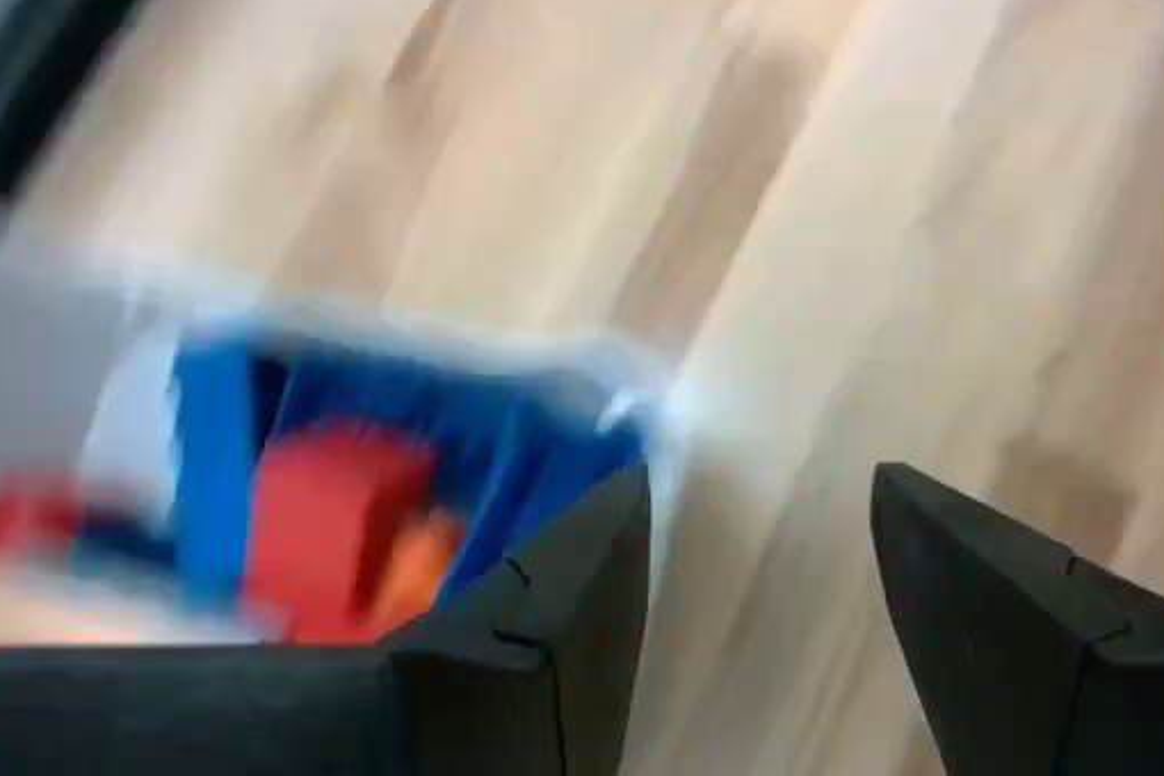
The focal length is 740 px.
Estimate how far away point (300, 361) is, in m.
0.19
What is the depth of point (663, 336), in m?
0.22
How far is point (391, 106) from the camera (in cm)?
24.0
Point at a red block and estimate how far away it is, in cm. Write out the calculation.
Pixel: (343, 480)
Edges: (319, 623), (352, 425)
Span in the image = √((352 − 319)² + (623 − 425)²) = 201 px
Physical span ≈ 4.9 cm
Depth = focal length × physical span ÷ span in the image = 740 × 4.9 ÷ 201 = 18.0 cm
